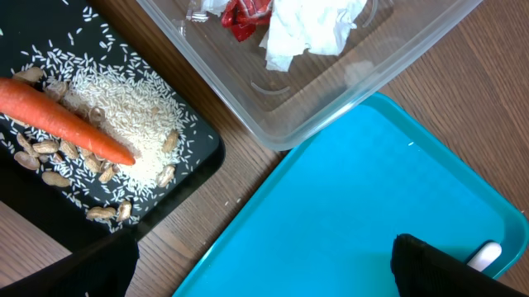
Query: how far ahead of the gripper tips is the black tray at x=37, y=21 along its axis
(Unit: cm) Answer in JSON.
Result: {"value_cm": 19.1}
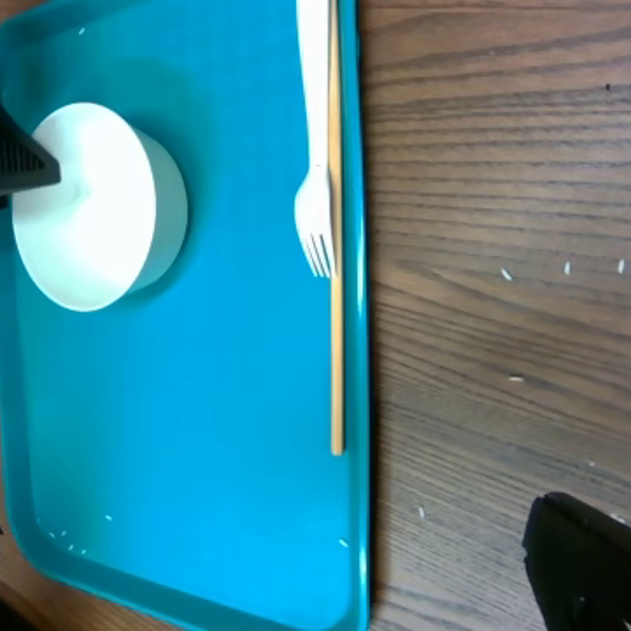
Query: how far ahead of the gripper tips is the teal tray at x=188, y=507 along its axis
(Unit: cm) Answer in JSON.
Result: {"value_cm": 21.4}
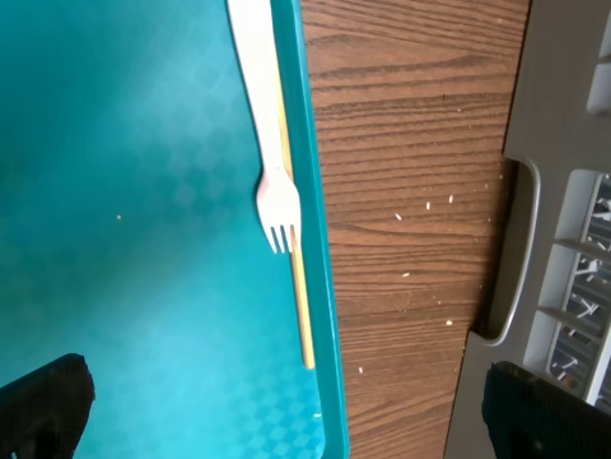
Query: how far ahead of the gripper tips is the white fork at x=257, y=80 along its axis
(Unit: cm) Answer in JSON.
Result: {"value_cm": 16.9}
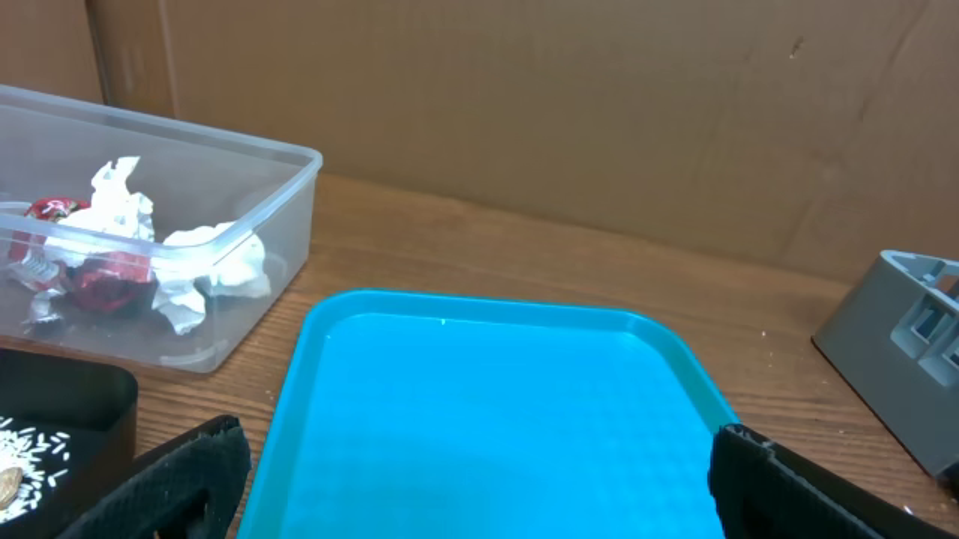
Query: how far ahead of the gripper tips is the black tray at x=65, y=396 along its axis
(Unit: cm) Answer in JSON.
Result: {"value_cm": 12.3}
